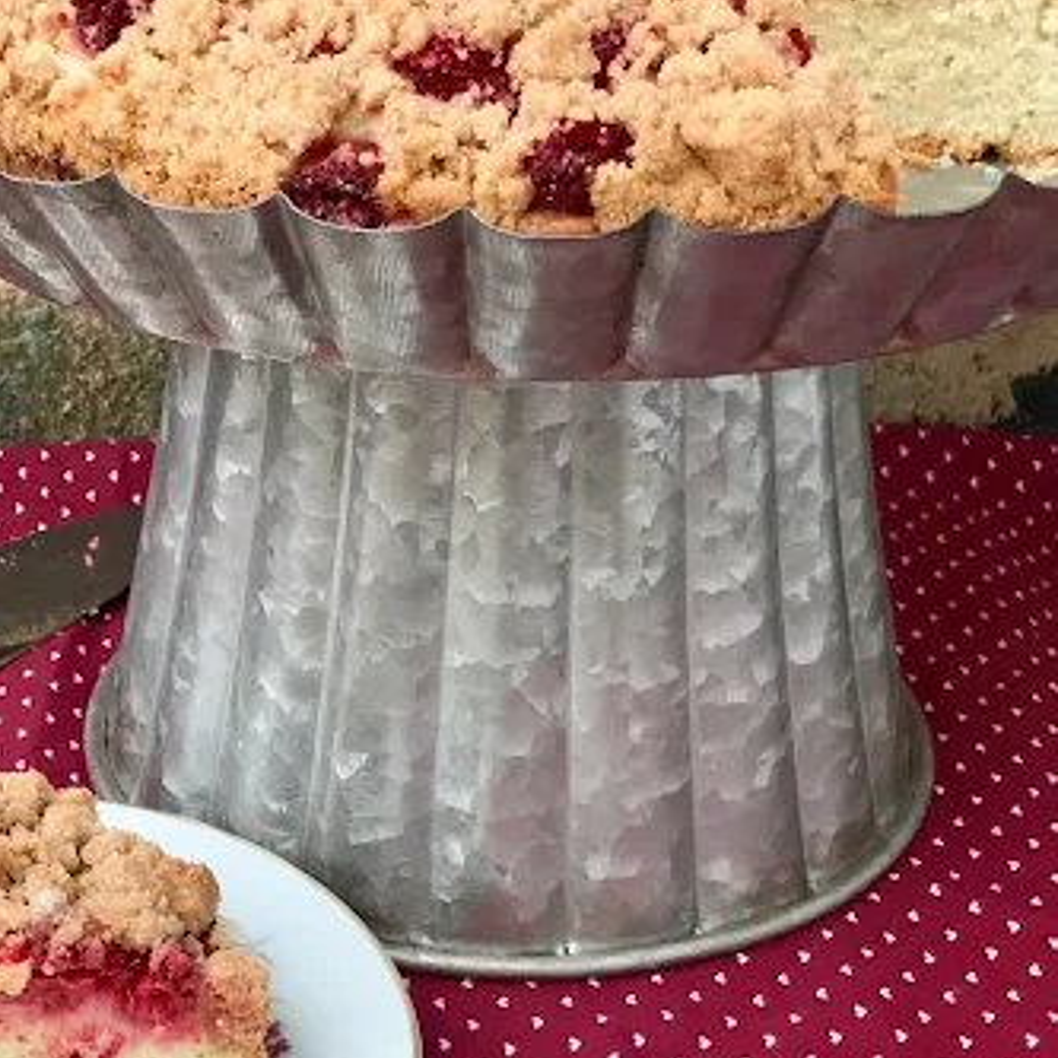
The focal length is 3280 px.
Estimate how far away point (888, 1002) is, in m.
0.688
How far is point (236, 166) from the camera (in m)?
0.619
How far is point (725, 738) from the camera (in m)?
0.705
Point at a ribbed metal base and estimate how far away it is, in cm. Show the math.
Location: (522, 652)
Opposite edges: (135, 589), (922, 729)
Span in pixels = sqrt((922 - 135)^2 + (729 - 589)^2) = 799 px
True span ≈ 17.1 cm
Distance from the camera = focal length * true span / span in pixels = 3280 * 17.1 / 799 = 70.2 cm
